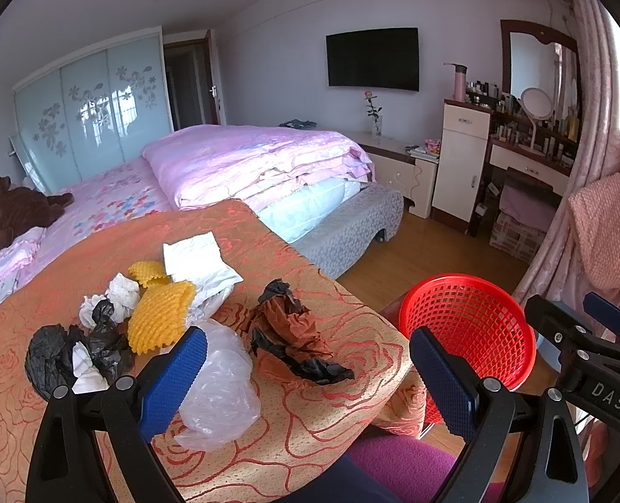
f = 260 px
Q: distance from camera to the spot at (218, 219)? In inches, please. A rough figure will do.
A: Roughly 17 inches.
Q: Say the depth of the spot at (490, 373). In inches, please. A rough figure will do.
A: Roughly 12 inches.
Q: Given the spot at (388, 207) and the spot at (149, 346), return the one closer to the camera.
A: The spot at (149, 346).
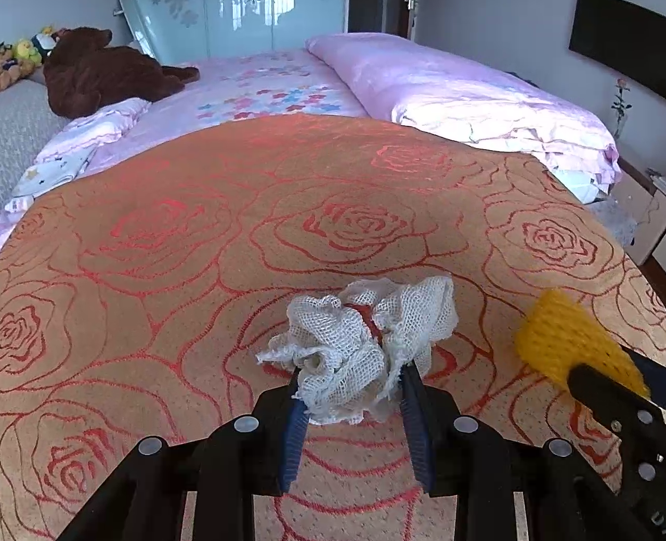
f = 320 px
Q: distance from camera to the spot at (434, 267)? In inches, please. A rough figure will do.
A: Roughly 7 inches.
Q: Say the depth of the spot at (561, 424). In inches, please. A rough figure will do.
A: Roughly 4 inches.
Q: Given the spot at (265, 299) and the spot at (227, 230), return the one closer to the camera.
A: The spot at (265, 299).
